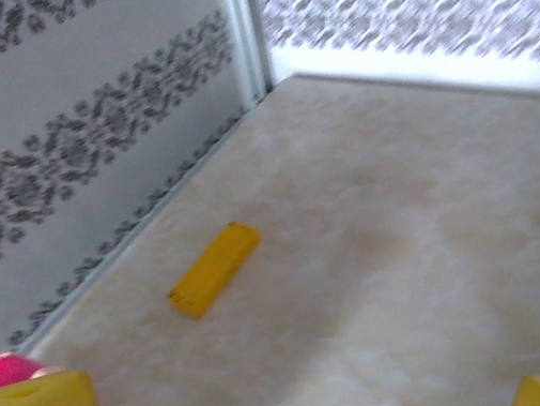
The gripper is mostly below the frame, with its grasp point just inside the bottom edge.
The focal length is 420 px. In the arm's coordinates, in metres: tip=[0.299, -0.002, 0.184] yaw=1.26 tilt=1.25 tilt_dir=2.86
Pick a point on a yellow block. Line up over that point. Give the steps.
Yellow block: pixel (213, 266)
Going straight down, the gripper lands: below the image
Error right in the image ≈ -0.089 m
Error up in the image ≈ 0.188 m
Image right, in the arm's axes = (cos(yaw), sin(yaw)) = (cos(1.26), sin(1.26)) = (0.306, 0.952)
Image up, in the arm's axes = (-sin(yaw), cos(yaw)) = (-0.952, 0.306)
Move = error right × image right + error up × image up = -0.089 × (0.306, 0.952) + 0.188 × (-0.952, 0.306) = (-0.206, -0.027) m
Target = tip + move = (0.299, -0.002) + (-0.206, -0.027) = (0.093, -0.029) m
Length of the move = √((-0.206)² + (-0.027)²) = 0.208 m
Lined up before the move (within 0.02 m)? 0.208 ≥ 0.02, so no
